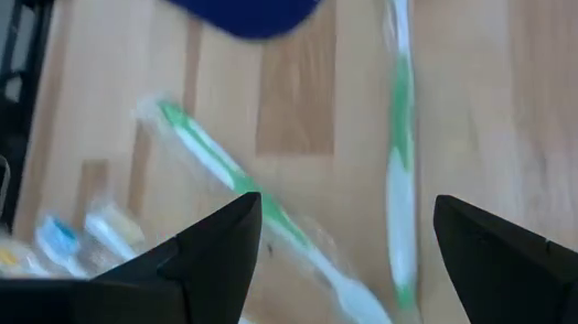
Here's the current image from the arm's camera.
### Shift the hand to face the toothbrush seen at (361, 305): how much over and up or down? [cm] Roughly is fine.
1 centimetre to the right, 7 centimetres down

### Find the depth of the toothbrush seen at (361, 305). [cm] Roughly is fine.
about 17 centimetres

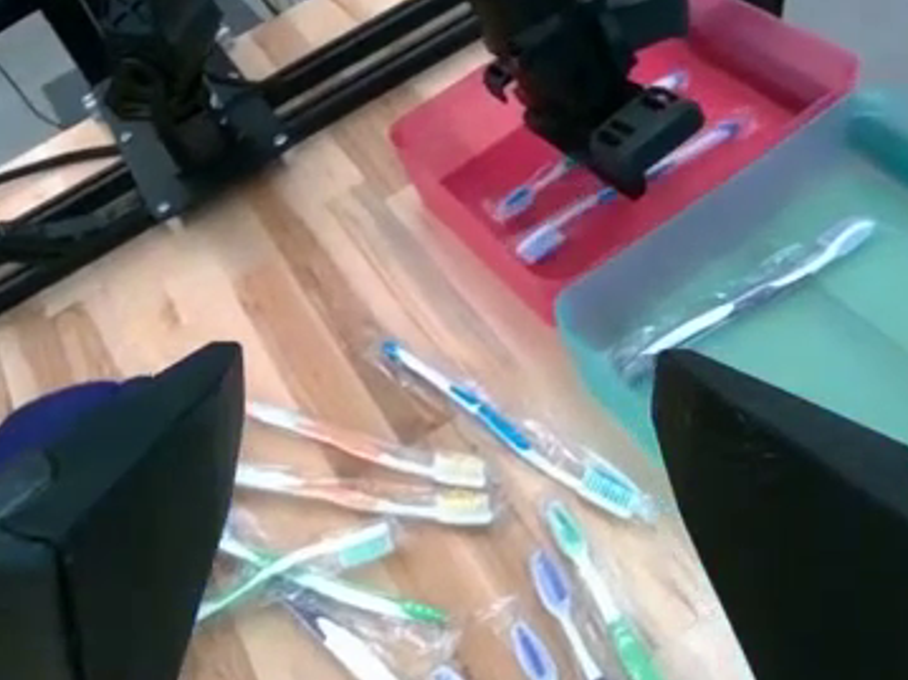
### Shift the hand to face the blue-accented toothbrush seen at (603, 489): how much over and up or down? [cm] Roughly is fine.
11 centimetres to the right, 23 centimetres down

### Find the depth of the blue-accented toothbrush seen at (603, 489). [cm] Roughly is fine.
about 44 centimetres

